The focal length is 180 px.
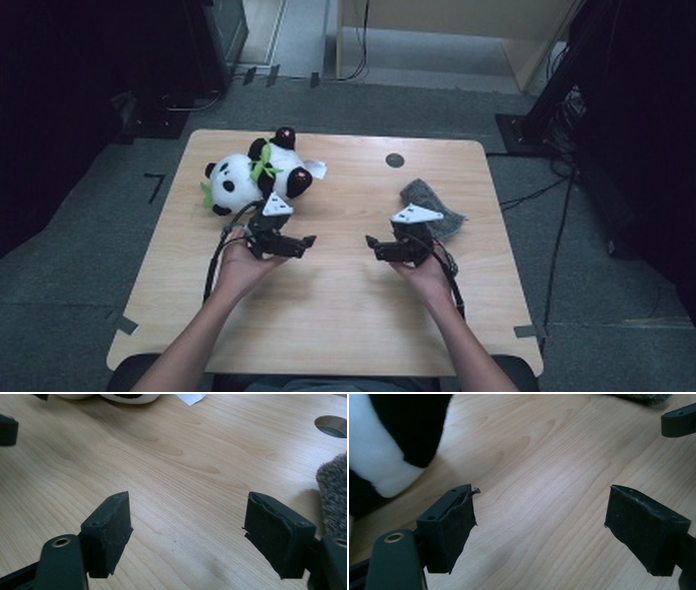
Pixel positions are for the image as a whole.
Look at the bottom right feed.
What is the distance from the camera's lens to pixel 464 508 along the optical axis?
0.084 metres

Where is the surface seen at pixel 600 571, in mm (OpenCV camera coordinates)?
(68, 69, 152)

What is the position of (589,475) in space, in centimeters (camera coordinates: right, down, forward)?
(7.6, -1.8, 19.9)

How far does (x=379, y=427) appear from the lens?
0.376 feet

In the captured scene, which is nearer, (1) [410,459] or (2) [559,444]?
(1) [410,459]

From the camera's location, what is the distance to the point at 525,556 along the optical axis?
0.506ft

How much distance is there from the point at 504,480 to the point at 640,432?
0.657 ft

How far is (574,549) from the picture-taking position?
159 millimetres

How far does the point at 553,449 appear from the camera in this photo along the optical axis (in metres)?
0.216

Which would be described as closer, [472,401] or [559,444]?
[559,444]

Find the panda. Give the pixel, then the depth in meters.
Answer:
[386,446], 0.122 meters

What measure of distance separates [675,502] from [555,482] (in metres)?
0.131

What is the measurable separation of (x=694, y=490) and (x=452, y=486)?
266 mm

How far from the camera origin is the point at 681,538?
0.061 metres

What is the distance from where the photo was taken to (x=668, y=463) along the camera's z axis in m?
0.215

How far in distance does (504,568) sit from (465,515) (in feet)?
0.275

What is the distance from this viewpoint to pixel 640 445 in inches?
8.96

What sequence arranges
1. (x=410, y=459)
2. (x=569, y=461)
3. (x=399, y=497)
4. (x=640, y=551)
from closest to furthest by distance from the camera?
(x=640, y=551), (x=410, y=459), (x=399, y=497), (x=569, y=461)
